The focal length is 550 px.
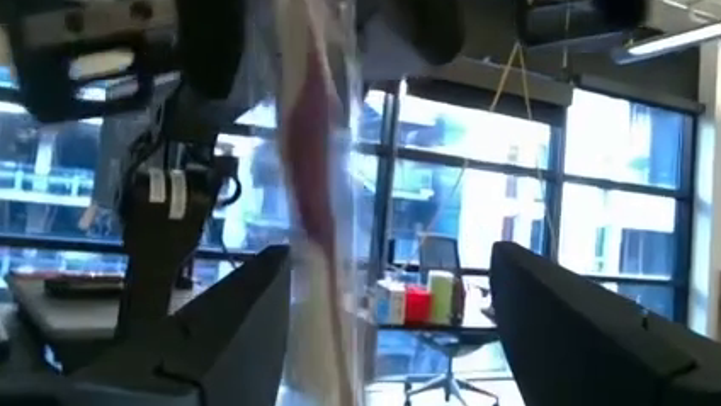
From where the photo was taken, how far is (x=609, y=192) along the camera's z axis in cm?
481.3

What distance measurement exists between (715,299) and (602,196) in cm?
132.4

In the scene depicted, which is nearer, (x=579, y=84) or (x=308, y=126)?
(x=308, y=126)

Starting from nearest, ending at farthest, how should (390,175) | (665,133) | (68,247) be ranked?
(68,247) → (390,175) → (665,133)

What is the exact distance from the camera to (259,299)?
80 mm

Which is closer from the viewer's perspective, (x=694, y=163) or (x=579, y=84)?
(x=579, y=84)

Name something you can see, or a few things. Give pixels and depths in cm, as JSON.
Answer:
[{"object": "wrapper", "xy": [312, 152], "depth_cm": 12.7}]

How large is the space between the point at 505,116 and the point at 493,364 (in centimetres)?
192.1

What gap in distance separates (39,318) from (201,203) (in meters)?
0.653

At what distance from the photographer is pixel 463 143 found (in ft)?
13.981

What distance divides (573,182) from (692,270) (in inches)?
57.58

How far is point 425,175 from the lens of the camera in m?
4.171

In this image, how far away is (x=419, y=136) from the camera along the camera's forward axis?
4.120m

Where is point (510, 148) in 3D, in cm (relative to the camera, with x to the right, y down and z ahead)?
(120.5, -44.2, 443.1)

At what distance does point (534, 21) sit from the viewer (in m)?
0.167

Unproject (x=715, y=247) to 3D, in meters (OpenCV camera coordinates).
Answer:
(3.094, 0.381, 4.879)

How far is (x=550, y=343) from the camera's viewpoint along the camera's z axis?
0.083 meters

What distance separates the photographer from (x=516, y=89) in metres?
4.392
